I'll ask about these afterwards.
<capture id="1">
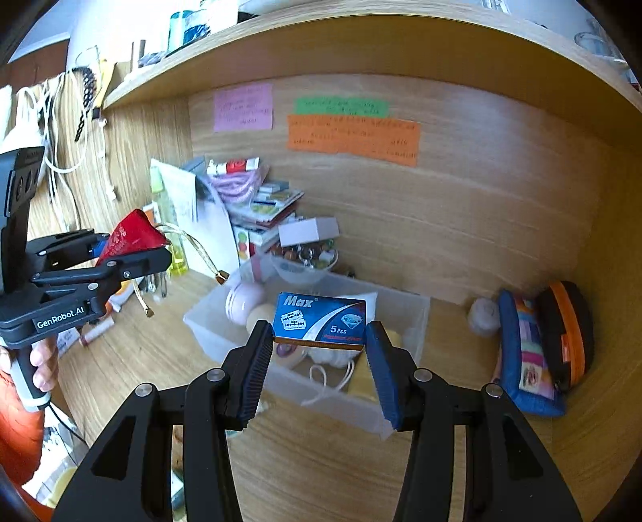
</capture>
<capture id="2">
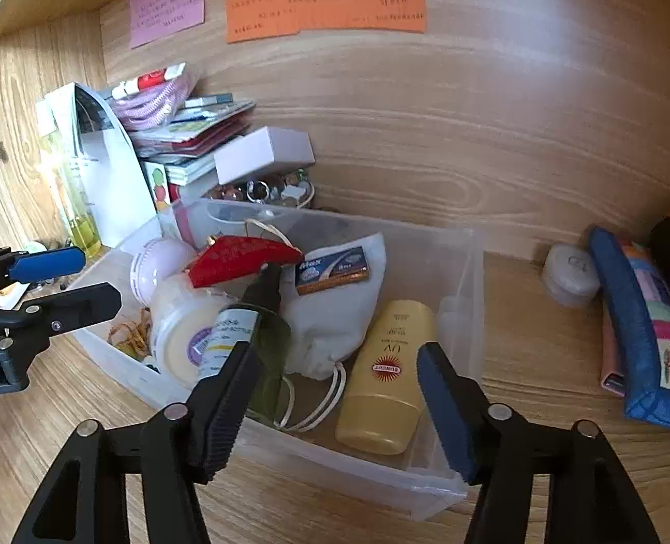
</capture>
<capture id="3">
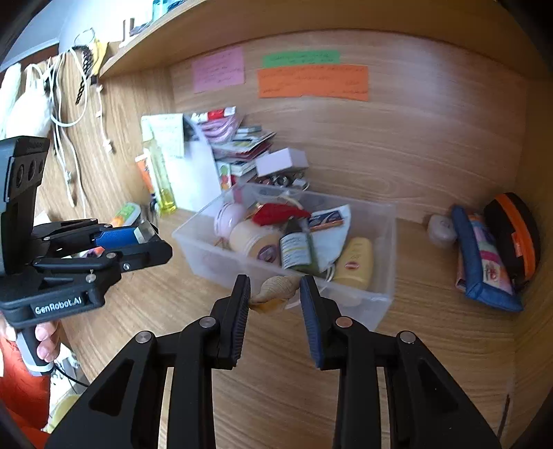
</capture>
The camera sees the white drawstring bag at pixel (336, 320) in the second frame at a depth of 18 cm.
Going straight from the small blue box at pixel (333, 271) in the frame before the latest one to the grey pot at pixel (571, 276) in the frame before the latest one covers 22 cm.
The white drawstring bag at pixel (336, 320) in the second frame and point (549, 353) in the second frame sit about 17 cm from each other.
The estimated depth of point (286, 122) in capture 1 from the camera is 36 cm.
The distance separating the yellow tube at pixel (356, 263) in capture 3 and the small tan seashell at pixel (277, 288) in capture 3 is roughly 16 cm.
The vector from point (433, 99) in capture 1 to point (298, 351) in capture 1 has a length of 37 cm.
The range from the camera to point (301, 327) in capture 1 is 12 cm.
